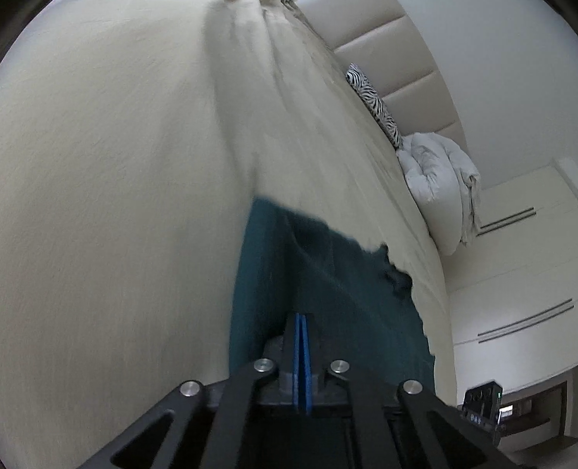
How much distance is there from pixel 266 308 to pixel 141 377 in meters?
0.067

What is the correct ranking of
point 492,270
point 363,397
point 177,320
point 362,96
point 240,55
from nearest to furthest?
1. point 363,397
2. point 177,320
3. point 240,55
4. point 362,96
5. point 492,270

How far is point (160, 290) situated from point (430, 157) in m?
1.354

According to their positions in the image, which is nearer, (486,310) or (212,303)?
(212,303)

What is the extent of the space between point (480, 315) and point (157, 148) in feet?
7.212

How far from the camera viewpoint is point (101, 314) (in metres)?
0.058

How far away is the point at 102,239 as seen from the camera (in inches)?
2.63

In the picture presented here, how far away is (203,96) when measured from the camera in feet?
0.445

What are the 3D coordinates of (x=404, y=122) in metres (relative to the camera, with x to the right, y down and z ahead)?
(0.801, -0.818, 1.432)

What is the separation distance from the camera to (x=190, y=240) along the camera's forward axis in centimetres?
9.8

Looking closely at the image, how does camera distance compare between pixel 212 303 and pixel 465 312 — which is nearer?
pixel 212 303

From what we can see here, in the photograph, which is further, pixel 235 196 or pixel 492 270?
pixel 492 270

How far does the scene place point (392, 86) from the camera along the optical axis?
1.292 m

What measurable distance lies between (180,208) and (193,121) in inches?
2.37

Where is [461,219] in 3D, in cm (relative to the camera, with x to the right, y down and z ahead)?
(95.4, -10.5, 108.3)

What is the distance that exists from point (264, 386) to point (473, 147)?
2316 mm

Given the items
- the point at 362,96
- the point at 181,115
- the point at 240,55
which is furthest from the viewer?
the point at 362,96

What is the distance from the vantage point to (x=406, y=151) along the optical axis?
128.9 centimetres

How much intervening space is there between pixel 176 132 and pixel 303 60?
0.475m

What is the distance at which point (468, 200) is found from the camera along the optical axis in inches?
39.97

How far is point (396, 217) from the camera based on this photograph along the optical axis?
50.8cm

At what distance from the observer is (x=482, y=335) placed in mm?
1327

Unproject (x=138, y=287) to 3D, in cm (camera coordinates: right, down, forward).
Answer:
(-5.4, 1.8, 7.3)
